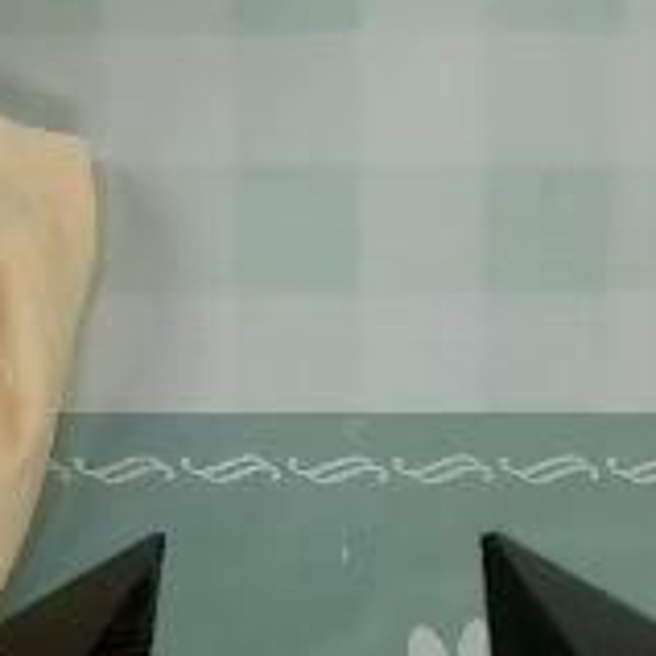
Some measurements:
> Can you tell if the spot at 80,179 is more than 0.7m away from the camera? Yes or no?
No
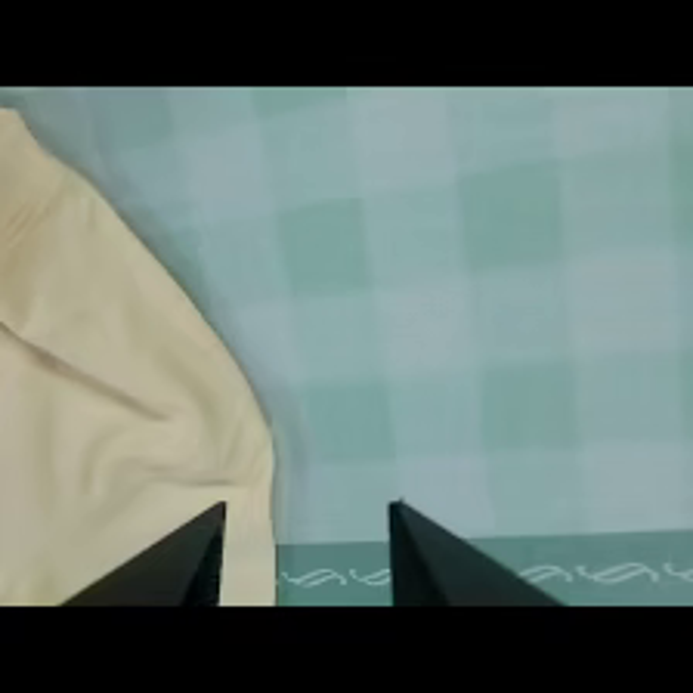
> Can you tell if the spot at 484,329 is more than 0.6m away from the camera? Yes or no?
No
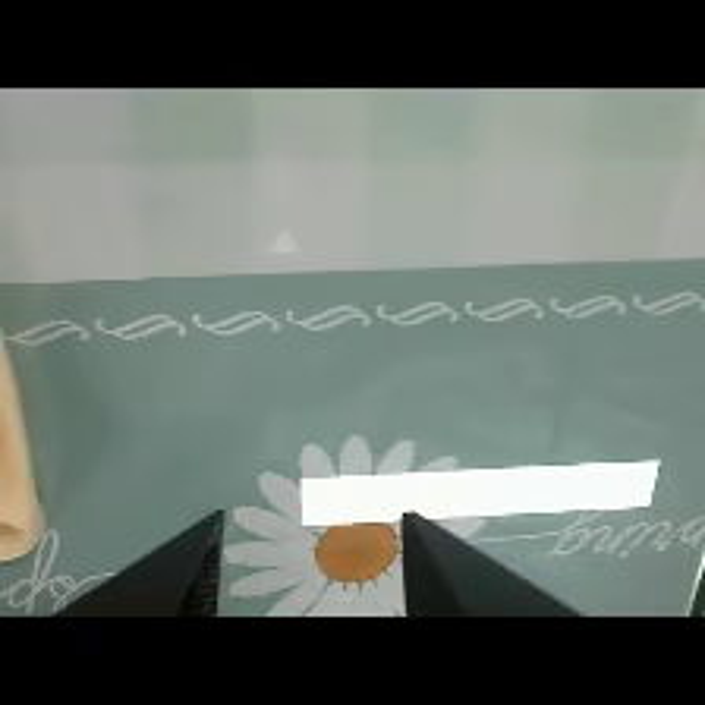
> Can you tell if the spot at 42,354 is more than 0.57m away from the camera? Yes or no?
No
